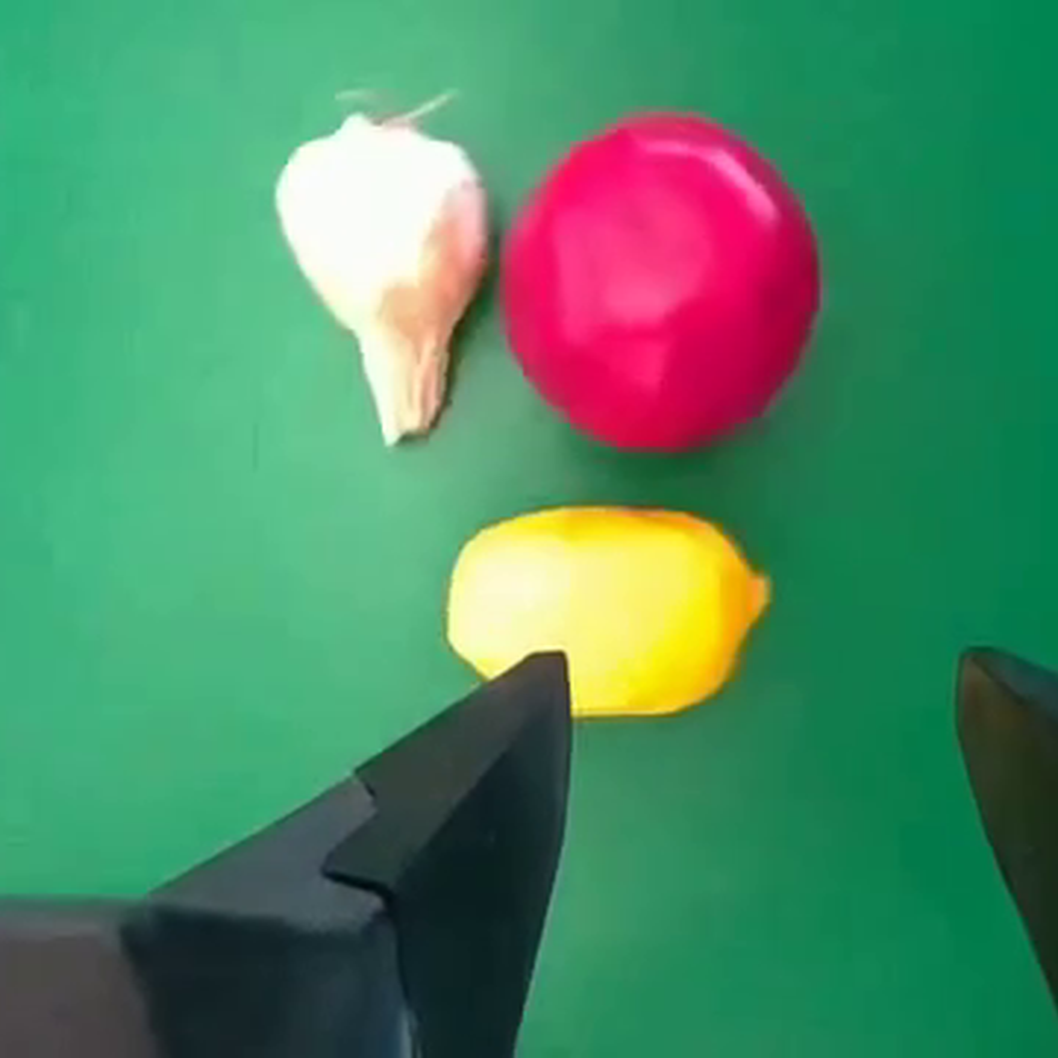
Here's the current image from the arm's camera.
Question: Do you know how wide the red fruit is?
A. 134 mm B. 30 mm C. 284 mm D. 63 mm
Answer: D

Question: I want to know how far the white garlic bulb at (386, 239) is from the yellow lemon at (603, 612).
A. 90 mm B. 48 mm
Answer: A

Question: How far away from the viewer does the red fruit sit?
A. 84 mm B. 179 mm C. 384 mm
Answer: B

